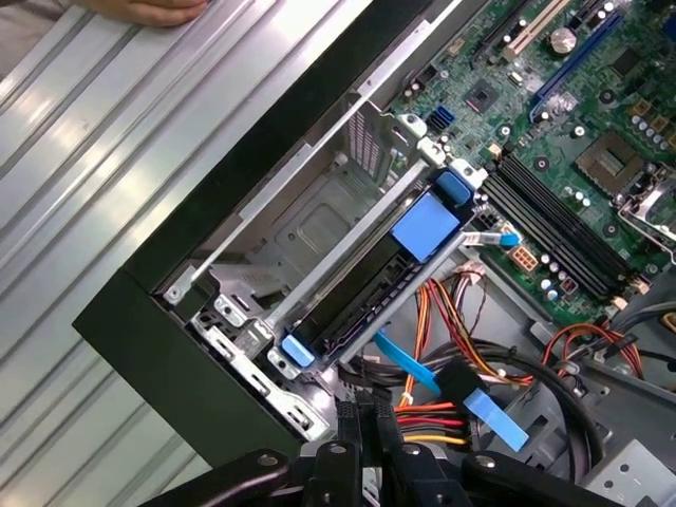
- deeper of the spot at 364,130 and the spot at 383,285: the spot at 364,130
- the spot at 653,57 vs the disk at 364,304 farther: the spot at 653,57
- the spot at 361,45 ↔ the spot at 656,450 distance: 0.245 m
